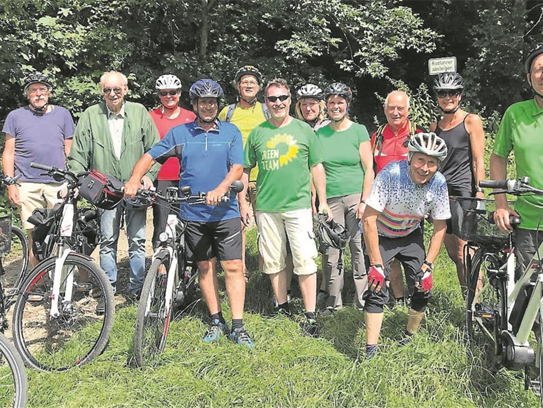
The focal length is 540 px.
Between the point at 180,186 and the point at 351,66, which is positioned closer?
the point at 180,186

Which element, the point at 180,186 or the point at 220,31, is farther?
the point at 220,31

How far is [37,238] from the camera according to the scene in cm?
457

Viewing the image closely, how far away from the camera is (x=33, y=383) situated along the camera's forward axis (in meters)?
3.56

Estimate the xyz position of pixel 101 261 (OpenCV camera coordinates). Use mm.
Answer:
(-1562, 530, 5011)

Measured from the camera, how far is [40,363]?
151 inches

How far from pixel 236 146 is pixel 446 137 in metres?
1.77

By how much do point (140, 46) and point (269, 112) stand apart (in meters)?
8.79

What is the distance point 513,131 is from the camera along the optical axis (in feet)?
10.8

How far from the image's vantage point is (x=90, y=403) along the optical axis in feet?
11.1

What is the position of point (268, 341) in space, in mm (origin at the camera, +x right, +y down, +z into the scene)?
(-25, 1056, 4176)

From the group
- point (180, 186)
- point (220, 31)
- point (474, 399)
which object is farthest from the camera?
point (220, 31)

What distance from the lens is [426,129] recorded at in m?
10.0

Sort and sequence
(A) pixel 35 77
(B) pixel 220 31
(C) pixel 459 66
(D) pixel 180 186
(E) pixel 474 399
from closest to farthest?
(E) pixel 474 399 < (D) pixel 180 186 < (A) pixel 35 77 < (B) pixel 220 31 < (C) pixel 459 66

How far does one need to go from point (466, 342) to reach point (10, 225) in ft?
10.8

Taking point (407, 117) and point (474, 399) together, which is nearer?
point (474, 399)

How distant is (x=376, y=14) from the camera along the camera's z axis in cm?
1308

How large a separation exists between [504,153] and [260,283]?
2723mm

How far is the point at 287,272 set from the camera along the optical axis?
5.06 metres

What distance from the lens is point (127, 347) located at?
402 cm

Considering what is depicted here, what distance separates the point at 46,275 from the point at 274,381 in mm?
1803

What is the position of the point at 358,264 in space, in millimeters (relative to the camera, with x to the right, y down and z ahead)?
(791, 549, 4942)

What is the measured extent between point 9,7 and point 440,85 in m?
6.60
